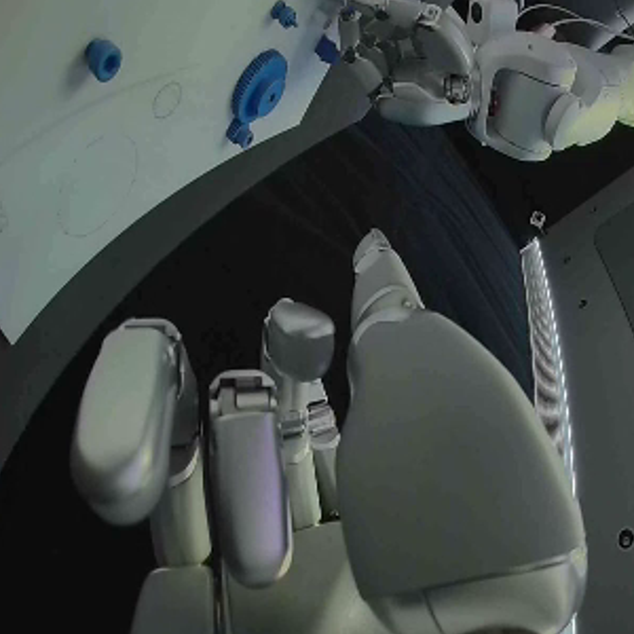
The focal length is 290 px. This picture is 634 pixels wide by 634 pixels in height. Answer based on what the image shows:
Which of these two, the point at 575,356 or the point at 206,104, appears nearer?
the point at 206,104

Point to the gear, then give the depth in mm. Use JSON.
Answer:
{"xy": [256, 87], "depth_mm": 227}

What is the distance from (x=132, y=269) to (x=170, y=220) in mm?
60

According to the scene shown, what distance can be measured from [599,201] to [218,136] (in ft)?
10.696

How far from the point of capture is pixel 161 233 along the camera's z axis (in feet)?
0.981

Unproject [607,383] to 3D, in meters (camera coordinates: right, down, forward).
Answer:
(1.727, 0.280, 1.099)

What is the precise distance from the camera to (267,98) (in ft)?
0.783

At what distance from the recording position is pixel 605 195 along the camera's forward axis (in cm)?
174.5

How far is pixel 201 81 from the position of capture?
18.1 cm

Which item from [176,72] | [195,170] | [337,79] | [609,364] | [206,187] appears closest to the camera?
[176,72]

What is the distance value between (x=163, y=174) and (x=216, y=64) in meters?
0.084

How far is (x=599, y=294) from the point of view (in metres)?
1.421

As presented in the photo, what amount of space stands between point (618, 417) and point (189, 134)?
198.3cm

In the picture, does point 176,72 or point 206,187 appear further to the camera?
point 206,187

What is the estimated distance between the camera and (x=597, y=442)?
998mm

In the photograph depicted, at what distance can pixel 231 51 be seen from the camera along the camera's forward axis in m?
0.183

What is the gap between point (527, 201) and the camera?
242.6 cm

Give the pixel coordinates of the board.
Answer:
[58, 81]

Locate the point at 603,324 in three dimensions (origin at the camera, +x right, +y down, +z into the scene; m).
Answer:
(1.931, -0.016, 1.299)
